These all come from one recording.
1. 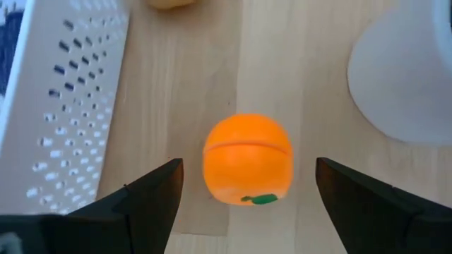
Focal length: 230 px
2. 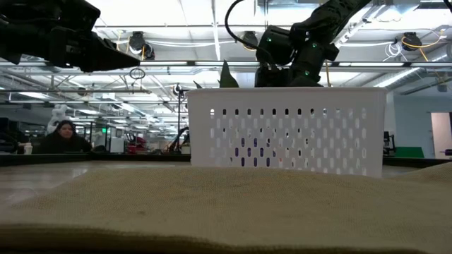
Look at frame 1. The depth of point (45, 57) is 9.1 cm.
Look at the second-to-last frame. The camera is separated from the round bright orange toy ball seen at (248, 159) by 11.5 cm.
